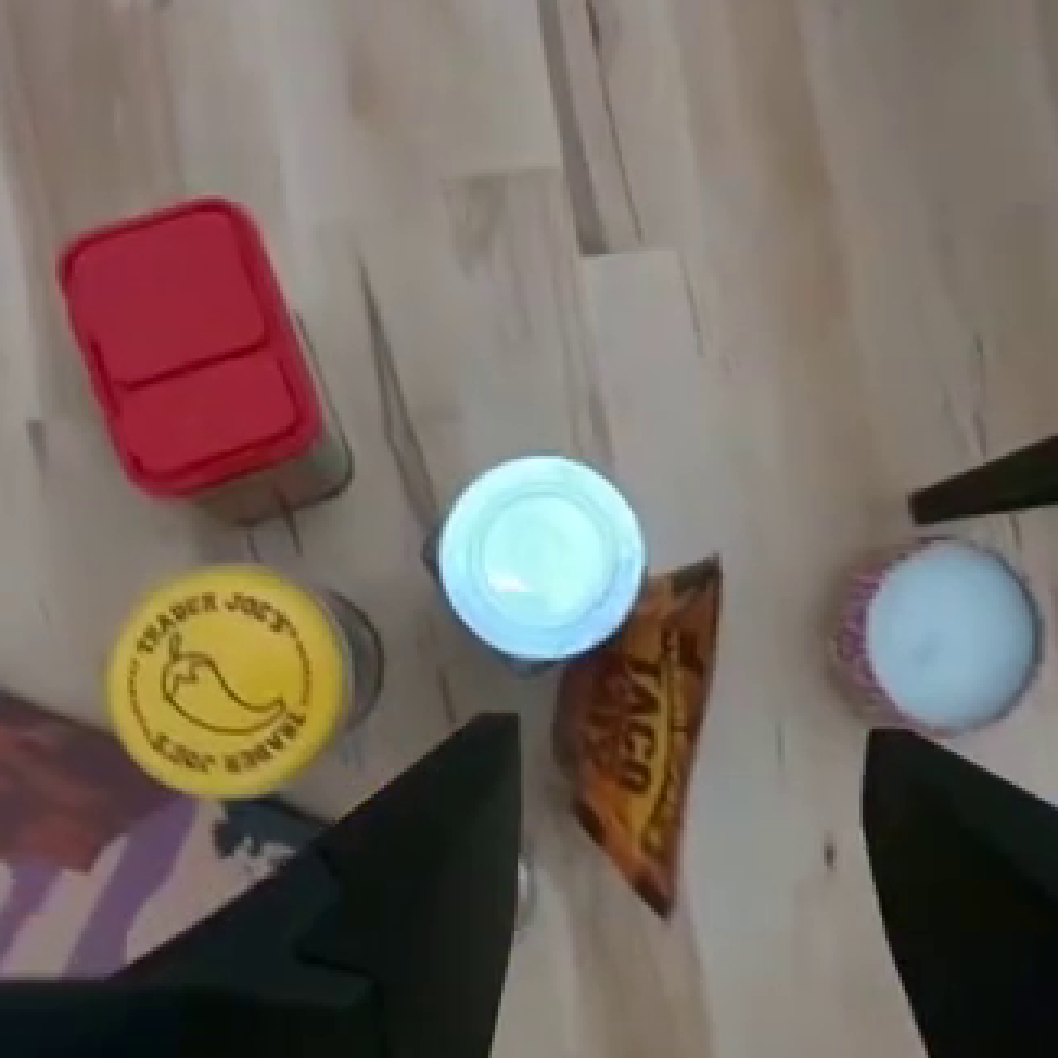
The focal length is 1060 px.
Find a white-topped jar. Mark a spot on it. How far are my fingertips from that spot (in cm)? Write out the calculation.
Where the fingertips would meet: at (702, 765), depth ≈ 10.9 cm
White-topped jar: at (542, 555), depth ≈ 22.8 cm
Forward = object depth - fingertip depth = 22.8 - 10.9 = 11.9 cm
Right of the fingertips ≈ -2.3 cm
Down from the fingertips ≈ -2.5 cm
Total distance = sqrt(forward^2 + right^2 + down^2) = sqrt(11.9^2 + (-2.3)^2 + (-2.5)^2) = 12.4 cm
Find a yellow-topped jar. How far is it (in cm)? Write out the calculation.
Position in the image: (232, 682)
Edge pixels: (105, 683), (353, 683)
Apparent size = 353 - 105 = 248 px
Physical size ≈ 5.0 cm
Distance = focal length * physical size / apparent size = 1060 * 5.0 / 248 = 21.4 cm
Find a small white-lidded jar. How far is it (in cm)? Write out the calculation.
Position in the image: (942, 629)
Edge pixels: (837, 620), (1039, 653)
Apparent size = sqrt((1039 - 837)^2 + (653 - 620)^2) = 205 px
Physical size ≈ 6.1 cm
Distance = focal length * physical size / apparent size = 1060 * 6.1 / 205 = 31.5 cm
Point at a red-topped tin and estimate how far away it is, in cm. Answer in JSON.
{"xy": [200, 346], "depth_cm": 24.7}
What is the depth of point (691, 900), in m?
0.335
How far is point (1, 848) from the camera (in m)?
0.303
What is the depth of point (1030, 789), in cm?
35.2
